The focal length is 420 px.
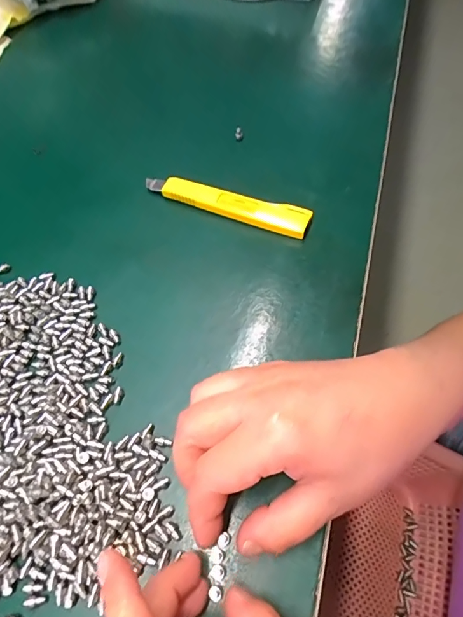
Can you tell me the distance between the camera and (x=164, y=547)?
0.215m

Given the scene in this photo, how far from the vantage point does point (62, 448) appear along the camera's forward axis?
0.243 meters

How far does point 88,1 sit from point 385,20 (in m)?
0.325

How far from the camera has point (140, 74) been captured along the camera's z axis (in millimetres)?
512

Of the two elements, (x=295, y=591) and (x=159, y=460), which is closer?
(x=295, y=591)

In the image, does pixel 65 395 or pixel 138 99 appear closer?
pixel 65 395

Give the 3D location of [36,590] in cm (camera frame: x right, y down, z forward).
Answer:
(-9.8, 14.1, 21.1)

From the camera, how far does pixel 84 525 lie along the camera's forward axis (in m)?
0.218

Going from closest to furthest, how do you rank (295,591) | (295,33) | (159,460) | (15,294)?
(295,591) → (159,460) → (15,294) → (295,33)

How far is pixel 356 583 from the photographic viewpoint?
1.217ft

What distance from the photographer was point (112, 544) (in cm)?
21.5

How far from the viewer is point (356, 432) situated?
187 millimetres

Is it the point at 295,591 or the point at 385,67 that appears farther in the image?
the point at 385,67

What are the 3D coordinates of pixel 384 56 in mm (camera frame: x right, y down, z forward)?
(140, -231, 386)

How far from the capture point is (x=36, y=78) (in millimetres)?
510

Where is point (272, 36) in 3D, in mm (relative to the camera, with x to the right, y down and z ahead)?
(43, -285, 442)

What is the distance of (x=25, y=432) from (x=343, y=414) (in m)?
0.183

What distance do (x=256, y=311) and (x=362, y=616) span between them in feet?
0.947

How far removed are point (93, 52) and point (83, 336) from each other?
403 millimetres

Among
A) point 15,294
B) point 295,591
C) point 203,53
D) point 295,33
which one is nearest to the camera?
point 295,591

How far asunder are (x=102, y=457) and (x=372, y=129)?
13.92 inches

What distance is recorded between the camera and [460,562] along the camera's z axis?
24.4cm

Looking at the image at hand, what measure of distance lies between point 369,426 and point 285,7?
0.425 metres
